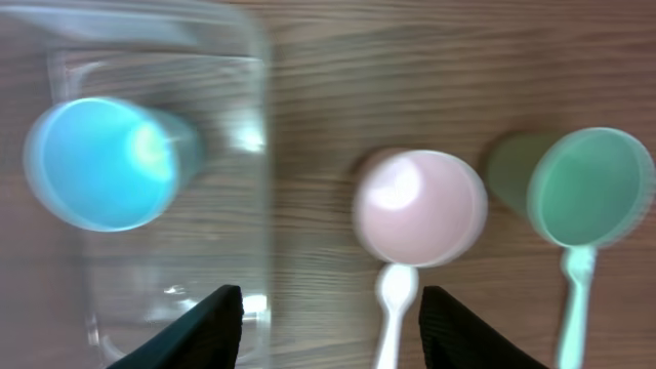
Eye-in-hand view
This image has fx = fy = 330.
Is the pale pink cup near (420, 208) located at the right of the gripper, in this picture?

Yes

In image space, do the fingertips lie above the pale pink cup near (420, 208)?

No.

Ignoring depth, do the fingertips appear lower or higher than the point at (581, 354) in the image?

In the image, the fingertips appear higher than the point at (581, 354).

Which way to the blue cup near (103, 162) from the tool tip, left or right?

Left.

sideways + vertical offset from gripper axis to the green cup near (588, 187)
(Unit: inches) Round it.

Aligning the claw with the green cup near (588, 187) in the gripper's frame takes 7 inches to the right and 1 inch down.

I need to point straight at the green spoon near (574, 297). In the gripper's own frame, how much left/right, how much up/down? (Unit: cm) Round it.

Move the gripper 23 centimeters to the right and 16 centimeters down.

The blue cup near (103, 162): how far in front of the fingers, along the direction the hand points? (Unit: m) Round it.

Around 0.14 meters to go.

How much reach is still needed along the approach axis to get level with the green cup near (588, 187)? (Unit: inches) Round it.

Around 6 inches to go.

